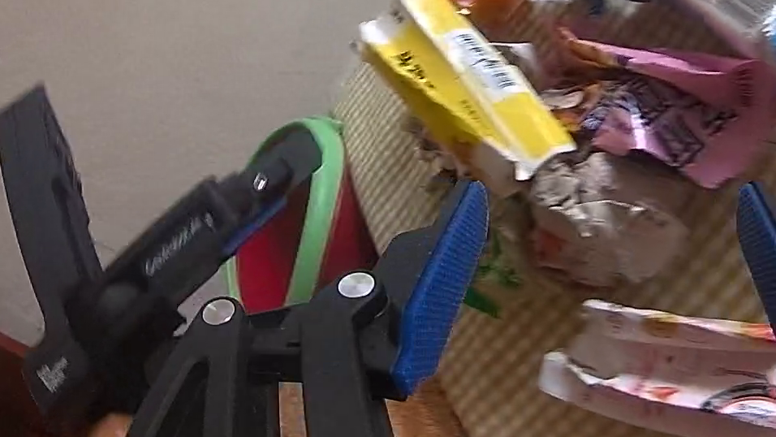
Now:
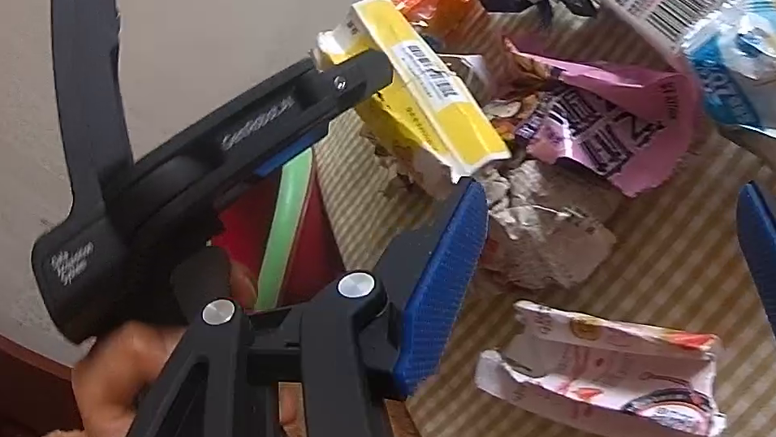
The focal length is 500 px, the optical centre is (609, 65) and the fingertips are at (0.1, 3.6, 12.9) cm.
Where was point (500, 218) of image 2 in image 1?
[570, 214]
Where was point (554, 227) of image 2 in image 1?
[627, 221]
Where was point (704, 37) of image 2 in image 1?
out of view
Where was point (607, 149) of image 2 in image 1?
[678, 139]
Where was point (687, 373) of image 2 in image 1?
[762, 366]
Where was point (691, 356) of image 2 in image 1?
[769, 350]
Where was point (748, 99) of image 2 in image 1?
out of view
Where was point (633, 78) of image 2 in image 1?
[704, 65]
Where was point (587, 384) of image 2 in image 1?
[661, 382]
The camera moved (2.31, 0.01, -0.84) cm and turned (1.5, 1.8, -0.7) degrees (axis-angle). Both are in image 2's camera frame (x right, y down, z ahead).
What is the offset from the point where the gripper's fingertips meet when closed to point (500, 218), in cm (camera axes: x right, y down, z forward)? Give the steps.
In image 1: (570, 214)
Lens distortion: too large to triangulate
Estimated depth ≈ 19.1 cm
Right of the camera ≈ -4.4 cm
Down from the camera ≈ 6.1 cm
Offset = (right, down, depth) − fingertips = (-4.4, 6.1, 19.1) − (0.1, 3.6, 12.9) = (-4.5, 2.5, 6.2) cm
Between the fingers? no
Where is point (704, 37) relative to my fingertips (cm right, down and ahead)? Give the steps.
In image 1: out of view, so can't triangulate
Estimated depth ≈ 19.4 cm
Right of the camera = (x − centre x) × depth / focal length = (704 − 609) × 19.4 / 500 = 3.7 cm
Down from the camera = (y − centre y) × depth / focal length = (37 − 65) × 19.4 / 500 = -1.1 cm
Offset = (right, down, depth) − fingertips = (3.7, -1.1, 19.4) − (0.1, 3.6, 12.9) = (3.6, -4.7, 6.5) cm
Between the fingers? no
